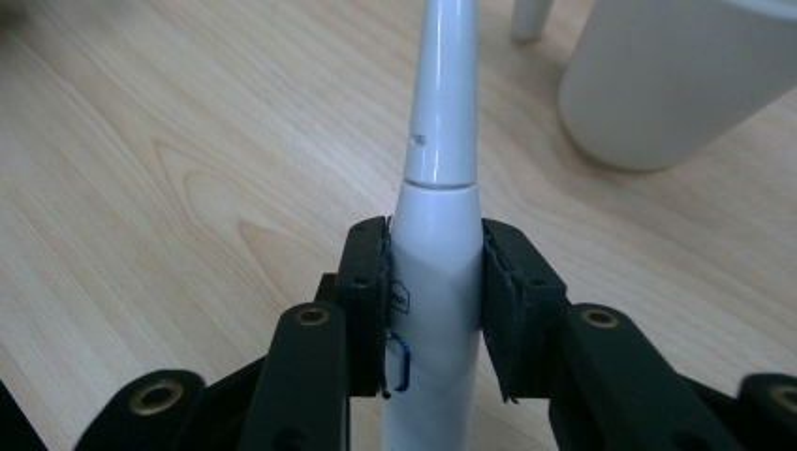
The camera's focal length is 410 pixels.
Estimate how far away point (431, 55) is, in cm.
8.5
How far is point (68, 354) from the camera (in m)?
0.190
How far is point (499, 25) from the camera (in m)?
0.216
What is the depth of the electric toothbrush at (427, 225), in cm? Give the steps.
Actual size ≈ 2.1 cm
Edges: (389, 224), (481, 227)
Apparent size = √((481 − 389)² + (227 − 224)²) = 92 px
Distance = focal length × actual size ÷ apparent size = 410 × 2.1 ÷ 92 = 9.4 cm
